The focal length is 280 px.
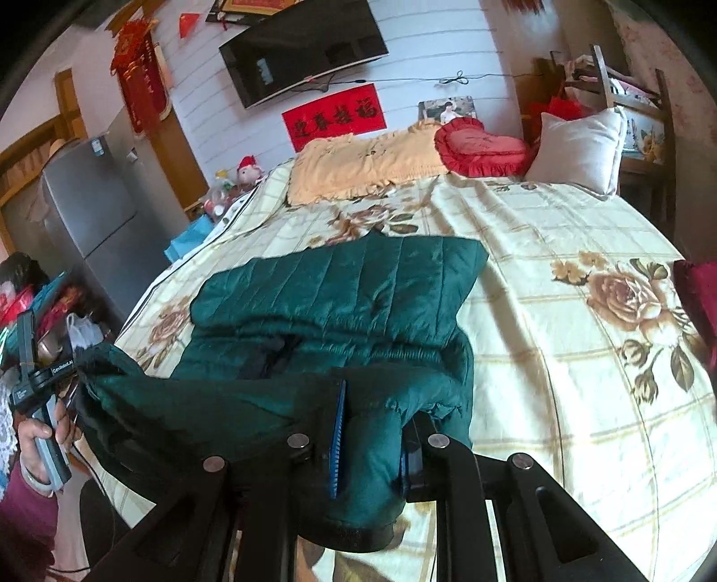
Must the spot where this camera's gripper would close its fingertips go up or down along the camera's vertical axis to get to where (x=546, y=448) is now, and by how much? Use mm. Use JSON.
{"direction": "down", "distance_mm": 79}

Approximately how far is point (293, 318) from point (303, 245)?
14.75 inches

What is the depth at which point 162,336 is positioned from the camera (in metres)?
0.56

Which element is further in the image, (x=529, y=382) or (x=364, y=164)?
(x=364, y=164)

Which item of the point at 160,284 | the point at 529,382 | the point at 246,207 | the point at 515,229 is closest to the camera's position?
the point at 529,382

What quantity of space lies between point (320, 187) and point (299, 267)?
0.81 m

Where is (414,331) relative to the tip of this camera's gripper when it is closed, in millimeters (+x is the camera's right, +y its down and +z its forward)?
(52, -22, 147)

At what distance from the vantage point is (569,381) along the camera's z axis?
22.1 cm

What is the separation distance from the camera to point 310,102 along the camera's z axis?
1.06 m

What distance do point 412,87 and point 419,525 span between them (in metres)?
1.45

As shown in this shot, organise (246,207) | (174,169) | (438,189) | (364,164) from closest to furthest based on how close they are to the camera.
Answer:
1. (438,189)
2. (364,164)
3. (246,207)
4. (174,169)

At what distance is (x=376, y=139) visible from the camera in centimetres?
105.7

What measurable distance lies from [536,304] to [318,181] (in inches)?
39.73

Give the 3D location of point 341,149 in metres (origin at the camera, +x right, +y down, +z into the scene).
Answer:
(-0.087, -0.750, 1.061)

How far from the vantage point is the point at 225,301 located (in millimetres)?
406

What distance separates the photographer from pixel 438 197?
0.62 meters

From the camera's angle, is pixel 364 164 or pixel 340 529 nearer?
pixel 340 529

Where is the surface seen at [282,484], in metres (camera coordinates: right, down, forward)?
(-0.021, 0.044, 0.061)

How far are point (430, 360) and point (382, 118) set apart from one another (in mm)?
1286

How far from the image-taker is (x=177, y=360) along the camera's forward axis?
1.489ft

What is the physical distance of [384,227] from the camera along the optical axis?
0.59 metres

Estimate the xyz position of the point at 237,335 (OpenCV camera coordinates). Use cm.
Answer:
(-18.6, 2.5, 38.5)

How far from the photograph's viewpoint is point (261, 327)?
14.10 inches

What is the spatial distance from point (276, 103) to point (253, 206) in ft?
2.03

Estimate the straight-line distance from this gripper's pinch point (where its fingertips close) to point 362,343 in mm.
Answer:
189

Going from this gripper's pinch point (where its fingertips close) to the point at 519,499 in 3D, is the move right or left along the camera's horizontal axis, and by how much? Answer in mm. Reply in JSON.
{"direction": "right", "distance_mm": 40}

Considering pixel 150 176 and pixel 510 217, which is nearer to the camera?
pixel 510 217
